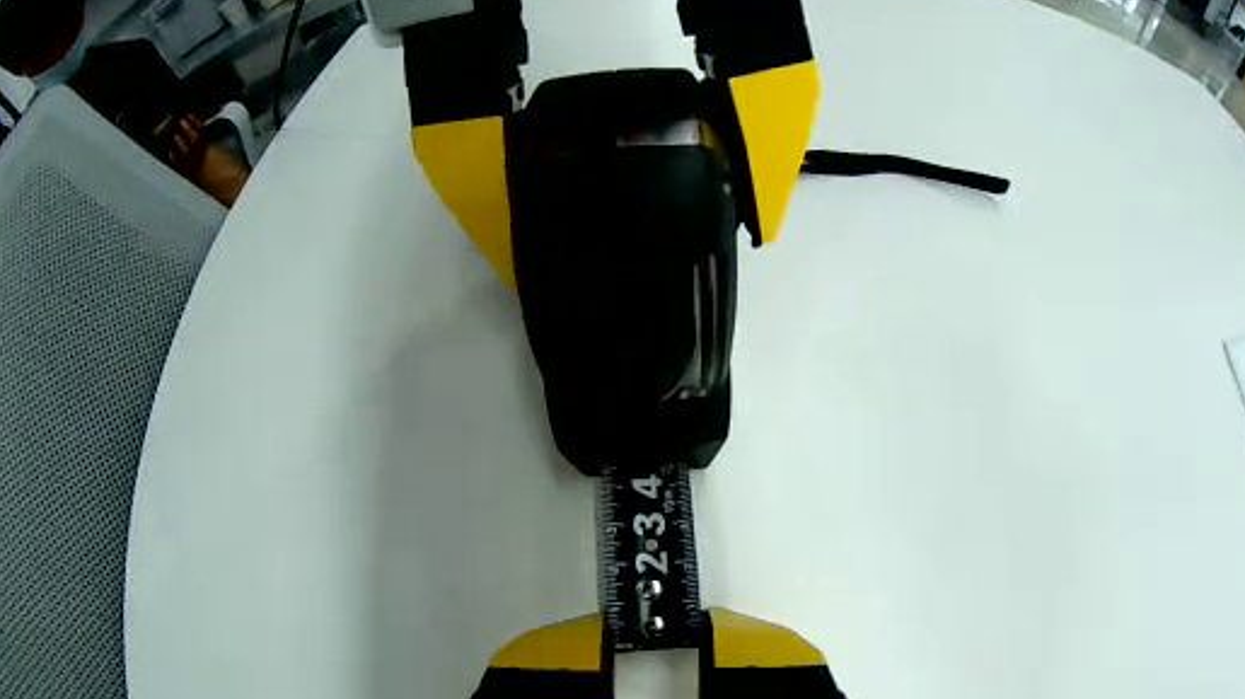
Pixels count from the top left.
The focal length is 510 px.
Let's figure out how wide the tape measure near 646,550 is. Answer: About 0.023 m across.
